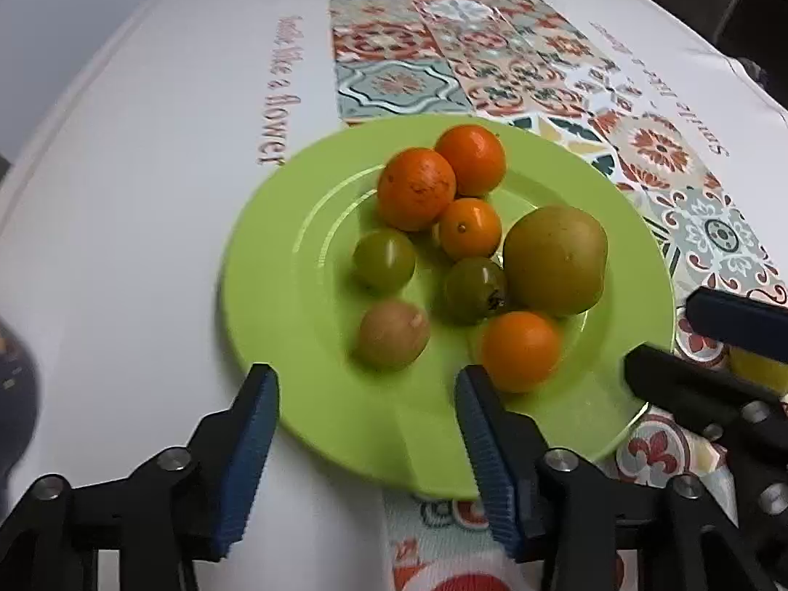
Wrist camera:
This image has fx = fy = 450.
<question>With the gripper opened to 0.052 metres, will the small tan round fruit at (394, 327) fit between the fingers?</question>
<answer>yes</answer>
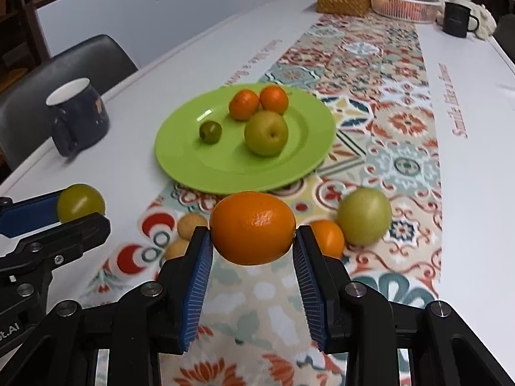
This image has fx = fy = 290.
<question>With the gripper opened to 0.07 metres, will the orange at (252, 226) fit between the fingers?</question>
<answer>yes</answer>
